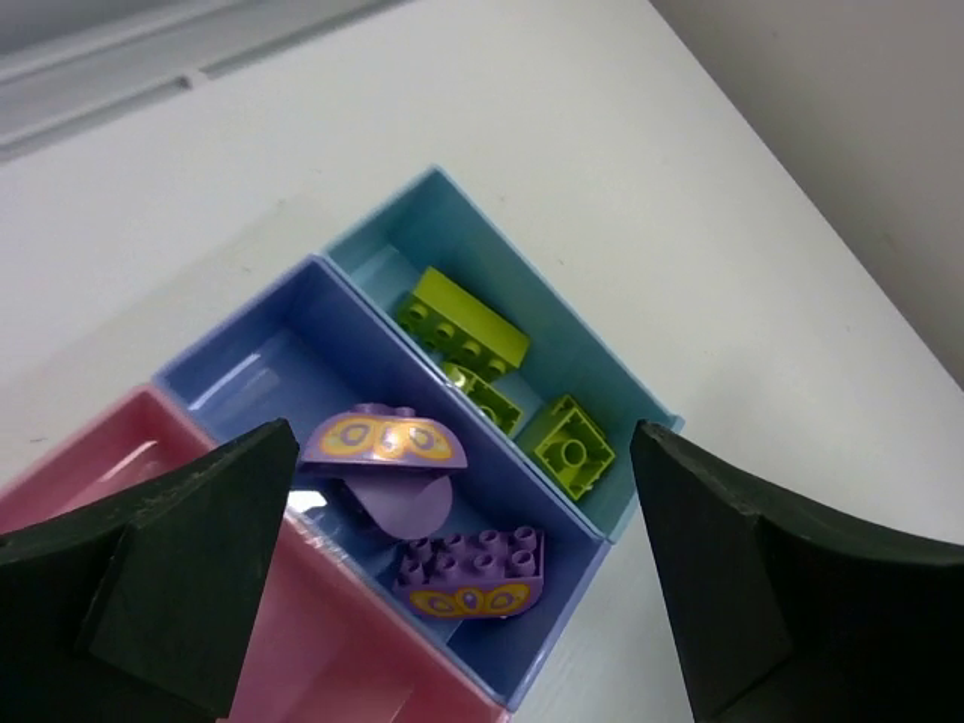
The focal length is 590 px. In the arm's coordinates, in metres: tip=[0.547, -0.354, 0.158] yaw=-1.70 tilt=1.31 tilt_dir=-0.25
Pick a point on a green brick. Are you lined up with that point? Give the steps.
Green brick: pixel (561, 440)
Going straight down, the gripper lands at: (362, 504)
Offset right in the image ≈ 0.095 m
Offset up in the image ≈ 0.037 m
Image right, in the arm's axes = (cos(yaw), sin(yaw)) = (cos(-1.70), sin(-1.70)) = (-0.129, -0.992)
Image up, in the arm's axes = (-sin(yaw), cos(yaw)) = (0.992, -0.129)
Move = offset right × image right + offset up × image up = 0.095 × (-0.129, -0.992) + 0.037 × (0.992, -0.129) = (0.024, -0.099) m
Goal = tip + move = (0.547, -0.354) + (0.024, -0.099) = (0.571, -0.453) m
Length of the move = √(0.024² + (-0.099)²) = 0.102 m
Lined up (within 0.02 m)? 0.102 ≥ 0.02, so no
